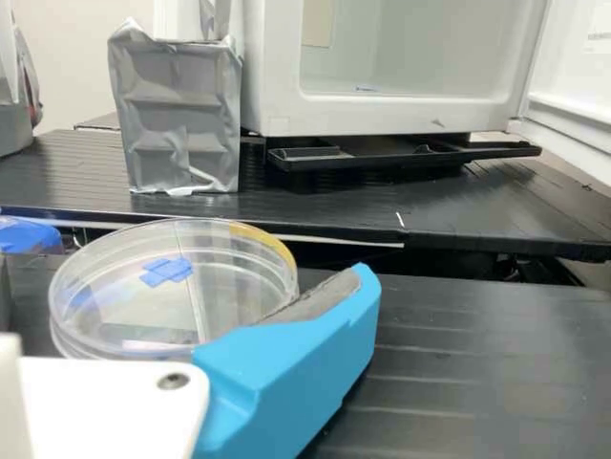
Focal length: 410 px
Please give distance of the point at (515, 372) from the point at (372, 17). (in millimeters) about 620 mm
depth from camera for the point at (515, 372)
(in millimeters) about 160 mm
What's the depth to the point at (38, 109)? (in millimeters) about 475 mm
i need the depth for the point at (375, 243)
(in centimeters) about 29.3 cm
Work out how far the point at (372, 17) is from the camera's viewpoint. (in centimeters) about 64.9 cm
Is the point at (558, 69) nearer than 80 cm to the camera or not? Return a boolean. true
